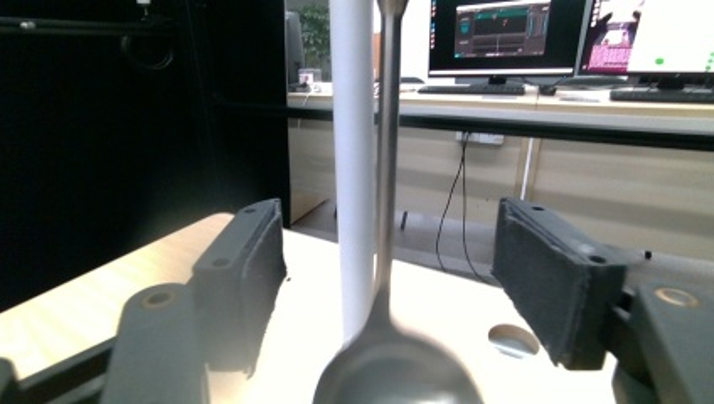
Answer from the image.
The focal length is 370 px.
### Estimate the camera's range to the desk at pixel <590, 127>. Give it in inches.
34.5 inches

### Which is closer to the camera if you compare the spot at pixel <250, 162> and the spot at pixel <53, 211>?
the spot at pixel <53, 211>

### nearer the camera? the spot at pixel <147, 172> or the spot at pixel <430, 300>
the spot at pixel <430, 300>

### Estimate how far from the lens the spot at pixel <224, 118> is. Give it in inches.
57.6 inches

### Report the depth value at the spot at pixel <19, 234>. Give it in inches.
42.5 inches

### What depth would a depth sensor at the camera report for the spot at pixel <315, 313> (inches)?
16.8 inches

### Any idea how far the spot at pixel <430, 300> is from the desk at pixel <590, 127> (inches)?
28.0 inches

